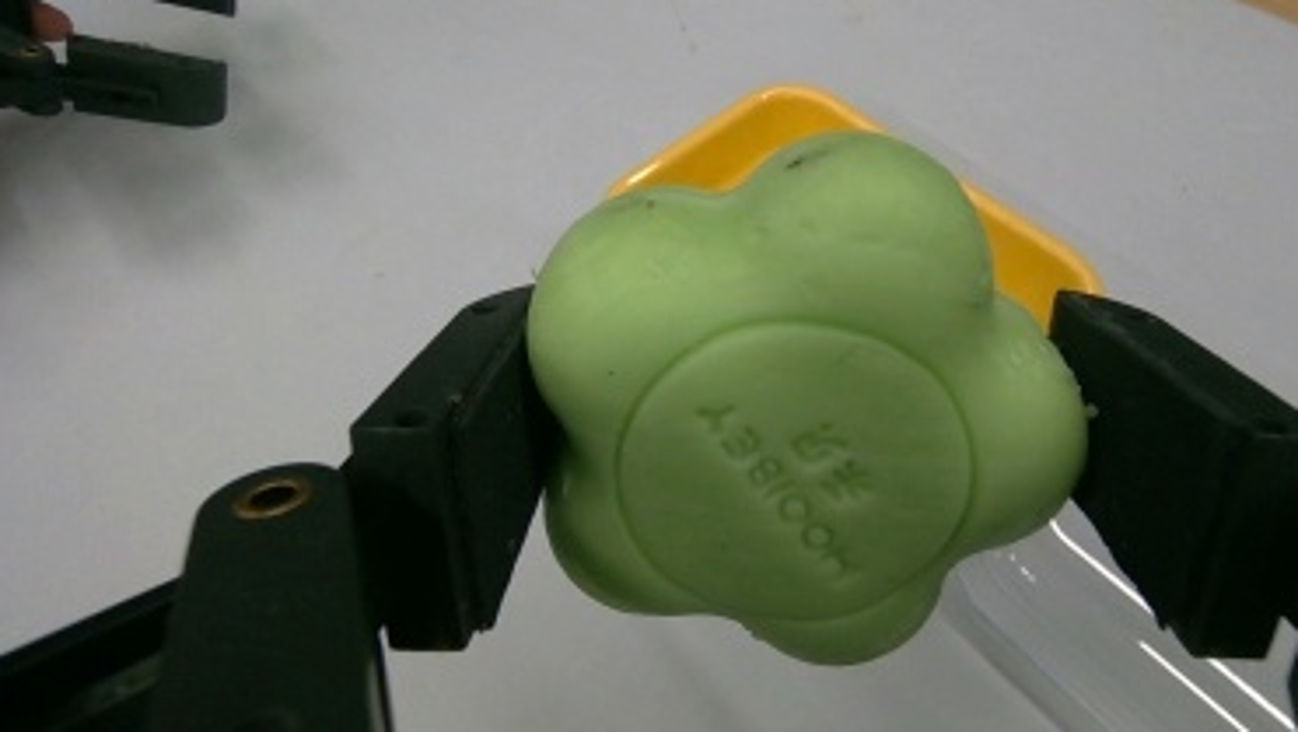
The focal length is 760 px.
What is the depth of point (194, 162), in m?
0.284
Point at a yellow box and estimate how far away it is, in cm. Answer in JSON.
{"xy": [778, 113], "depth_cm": 25.0}
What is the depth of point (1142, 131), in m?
0.284
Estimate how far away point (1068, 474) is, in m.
0.079
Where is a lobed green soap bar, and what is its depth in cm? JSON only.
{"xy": [813, 401], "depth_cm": 7.1}
